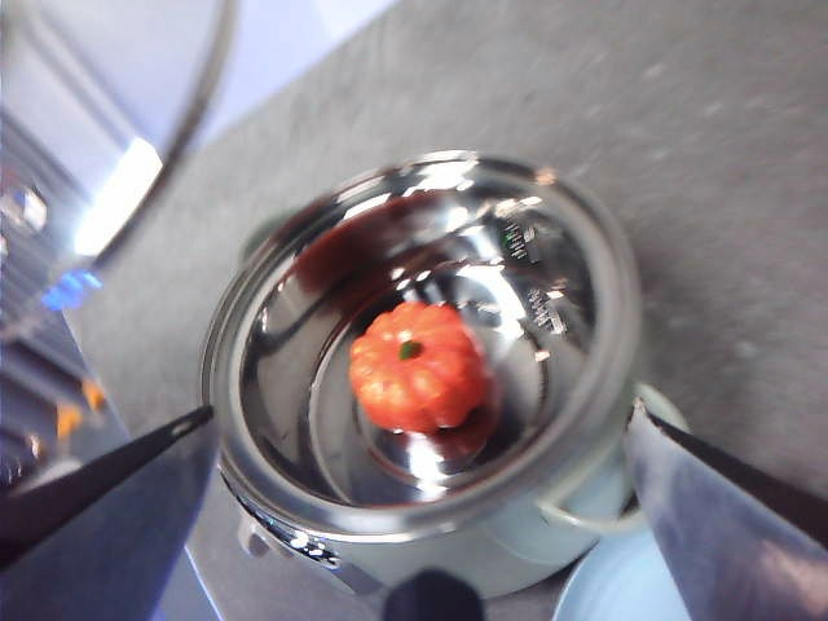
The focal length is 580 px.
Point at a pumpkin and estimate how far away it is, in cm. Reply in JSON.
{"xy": [417, 366], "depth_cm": 32.1}
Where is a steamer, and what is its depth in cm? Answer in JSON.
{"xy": [608, 286], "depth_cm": 27.6}
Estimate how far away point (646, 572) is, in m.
0.054
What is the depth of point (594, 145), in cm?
52.3
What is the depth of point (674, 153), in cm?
48.7
